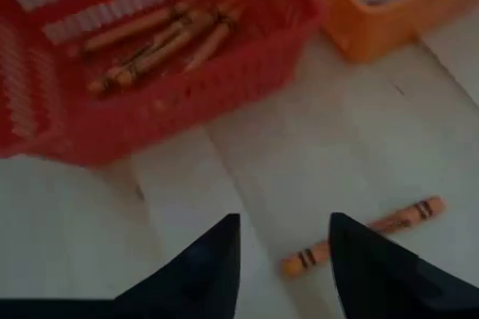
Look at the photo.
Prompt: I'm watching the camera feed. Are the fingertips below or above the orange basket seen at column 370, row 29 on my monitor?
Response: below

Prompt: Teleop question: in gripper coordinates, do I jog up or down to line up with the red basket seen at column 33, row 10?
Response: up

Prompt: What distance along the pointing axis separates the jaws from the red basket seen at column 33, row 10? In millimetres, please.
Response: 115 millimetres

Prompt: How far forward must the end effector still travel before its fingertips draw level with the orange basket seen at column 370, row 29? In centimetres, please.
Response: 7.3 centimetres

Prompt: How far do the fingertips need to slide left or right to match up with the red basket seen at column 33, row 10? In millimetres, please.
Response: 135 millimetres to the left

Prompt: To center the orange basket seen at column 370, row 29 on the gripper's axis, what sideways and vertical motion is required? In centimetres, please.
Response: 4.2 centimetres to the right; 5.8 centimetres up

